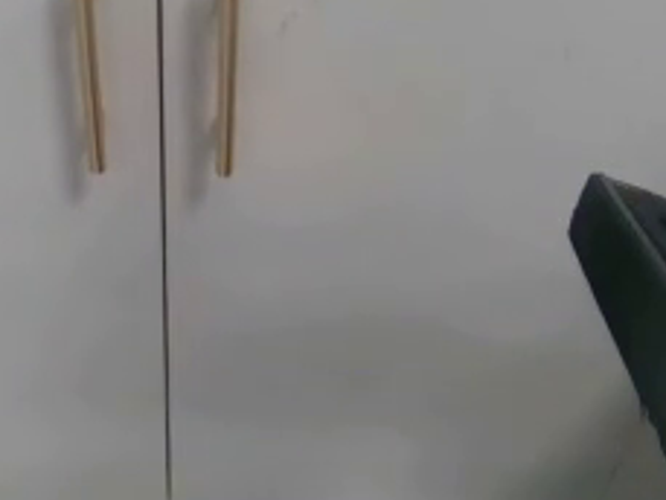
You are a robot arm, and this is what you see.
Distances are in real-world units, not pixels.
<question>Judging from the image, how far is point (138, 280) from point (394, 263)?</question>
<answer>0.170 m</answer>
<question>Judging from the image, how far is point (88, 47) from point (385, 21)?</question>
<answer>0.155 m</answer>
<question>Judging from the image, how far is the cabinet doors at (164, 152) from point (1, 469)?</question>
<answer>0.374 m</answer>
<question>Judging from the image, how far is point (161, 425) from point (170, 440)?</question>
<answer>0.023 m</answer>
